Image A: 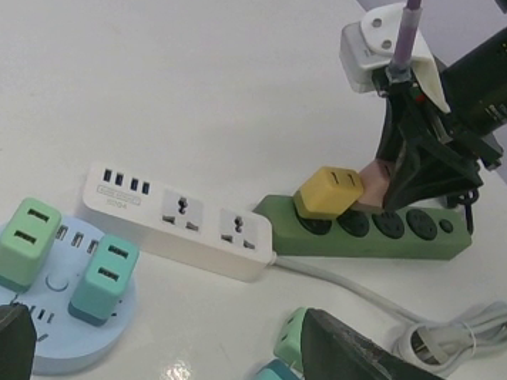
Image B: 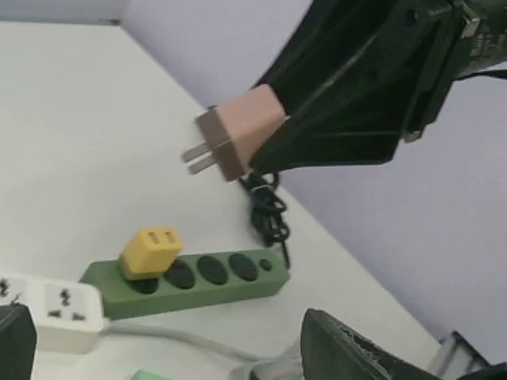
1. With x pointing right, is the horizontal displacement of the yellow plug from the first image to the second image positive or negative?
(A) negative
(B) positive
(A) negative
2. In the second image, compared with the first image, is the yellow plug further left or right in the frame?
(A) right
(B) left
(B) left
